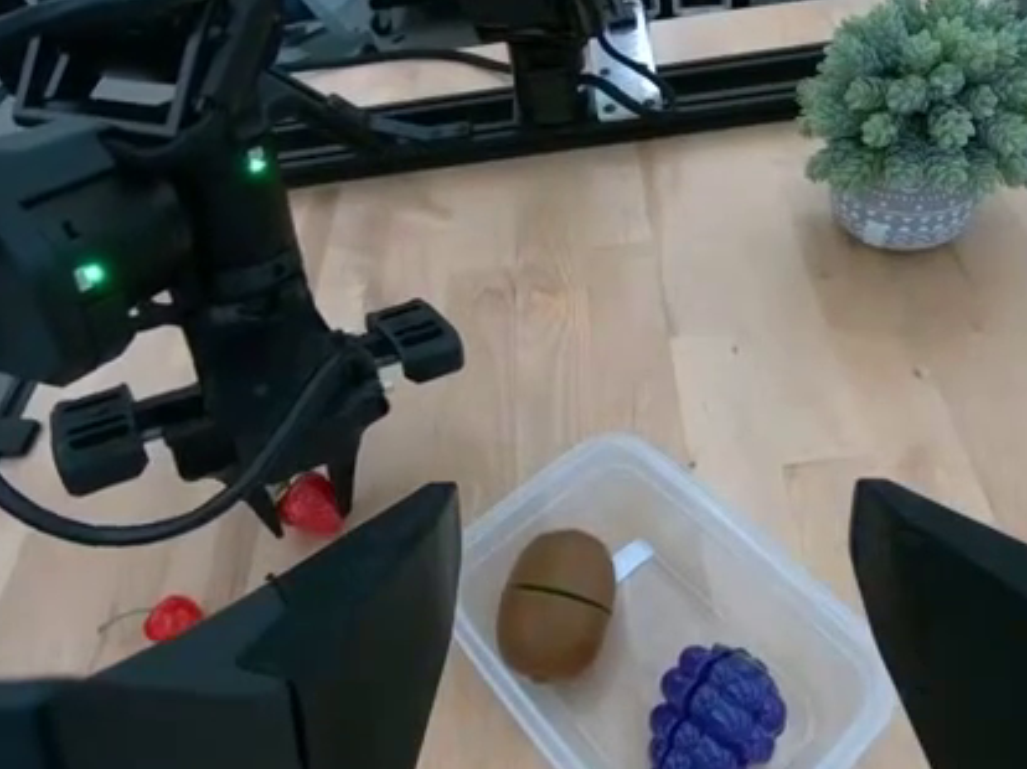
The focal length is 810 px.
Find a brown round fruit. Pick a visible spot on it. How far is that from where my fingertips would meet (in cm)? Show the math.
Where the fingertips would meet: at (653, 514), depth ≈ 10.9 cm
Brown round fruit: at (554, 601), depth ≈ 33.8 cm
Forward = object depth - fingertip depth = 33.8 - 10.9 = 22.9 cm
Right of the fingertips ≈ -2.0 cm
Down from the fingertips ≈ 7.6 cm
Distance = √(forward² + right² + down²) = √(22.9² + (-2.0)² + 7.6²) = 24.2 cm
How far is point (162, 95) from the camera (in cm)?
27.5
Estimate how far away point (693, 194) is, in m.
0.573
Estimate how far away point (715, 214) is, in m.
0.556
